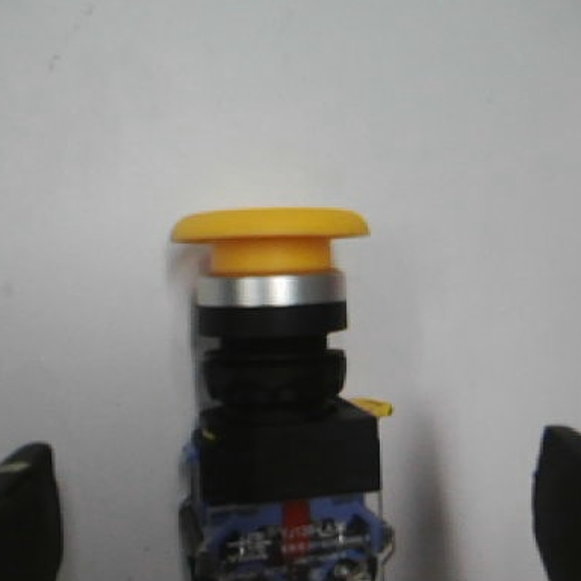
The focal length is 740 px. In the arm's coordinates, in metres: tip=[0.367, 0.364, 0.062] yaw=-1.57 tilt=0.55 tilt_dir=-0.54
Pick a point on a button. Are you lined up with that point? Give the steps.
Button: pixel (280, 445)
Going straight down, the gripper lands at: (299, 488)
Offset right in the image ~ -0.003 m
Offset up in the image ~ 0.007 m
Image right, in the arm's axes = (cos(yaw), sin(yaw)) = (cos(-1.57), sin(-1.57)) = (0.001, -1.000)
Image up, in the arm's axes = (-sin(yaw), cos(yaw)) = (1.000, 0.001)
Move = offset right * image right + offset up * image up = -0.003 * (0.001, -1.000) + 0.007 * (1.000, 0.001) = (0.007, 0.003) m
New position = tip + move = (0.367, 0.364) + (0.007, 0.003) = (0.374, 0.367) m
Length of the move = sqrt(0.007**2 + 0.003**2) = 0.008 m
Lined up (within 0.02 m)? 0.008 < 0.02, so yes
